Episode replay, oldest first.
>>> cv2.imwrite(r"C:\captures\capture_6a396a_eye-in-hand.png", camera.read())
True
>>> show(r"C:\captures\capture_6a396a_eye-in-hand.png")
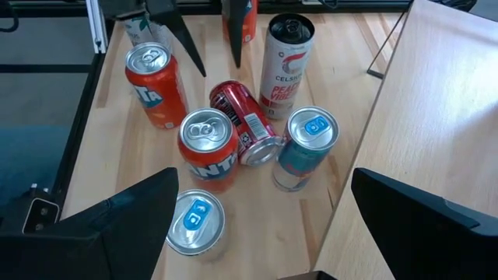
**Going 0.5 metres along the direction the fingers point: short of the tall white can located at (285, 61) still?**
no

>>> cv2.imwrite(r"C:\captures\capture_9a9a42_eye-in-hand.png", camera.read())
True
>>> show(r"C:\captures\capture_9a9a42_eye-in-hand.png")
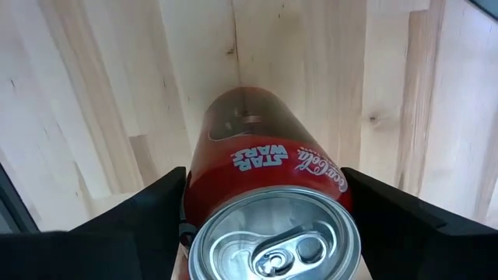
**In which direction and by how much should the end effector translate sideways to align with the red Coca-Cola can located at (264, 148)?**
0.005 metres left, approximately.

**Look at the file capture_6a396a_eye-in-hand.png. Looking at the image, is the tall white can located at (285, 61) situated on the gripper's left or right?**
Right, as far as I can tell.

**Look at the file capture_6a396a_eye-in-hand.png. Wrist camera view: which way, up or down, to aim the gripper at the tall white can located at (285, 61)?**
Looks like up.

